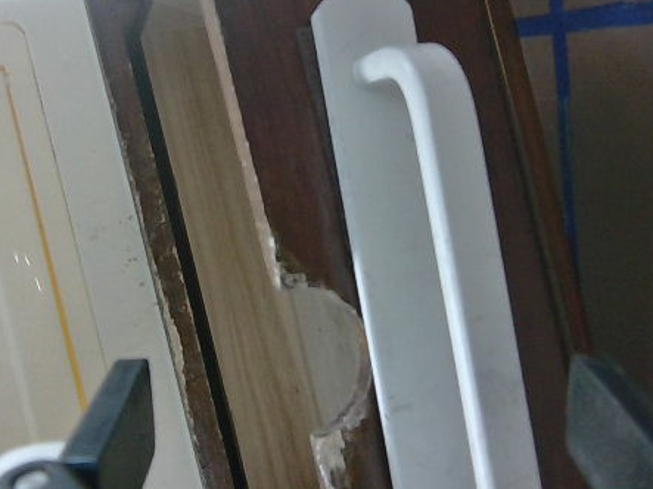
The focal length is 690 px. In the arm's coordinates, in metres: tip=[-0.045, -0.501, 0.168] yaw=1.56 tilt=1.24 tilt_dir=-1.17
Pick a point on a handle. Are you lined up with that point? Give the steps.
Handle: at (428, 282)
Going straight down, the gripper lands at: (358, 359)
Gap right in the image: about 0.002 m
Gap up in the image: about 0.021 m
Image right, in the arm's axes = (cos(yaw), sin(yaw)) = (cos(1.56), sin(1.56)) = (0.011, 1.000)
Image up, in the arm's axes = (-sin(yaw), cos(yaw)) = (-1.000, 0.011)
Move = gap right * image right + gap up * image up = 0.002 * (0.011, 1.000) + 0.021 * (-1.000, 0.011) = (-0.021, 0.002) m
New position = tip + move = (-0.045, -0.501) + (-0.021, 0.002) = (-0.066, -0.499) m
Length of the move = sqrt((-0.021)^2 + 0.002^2) = 0.021 m
Lined up (within 0.02 m)? 0.021 >= 0.02, so no
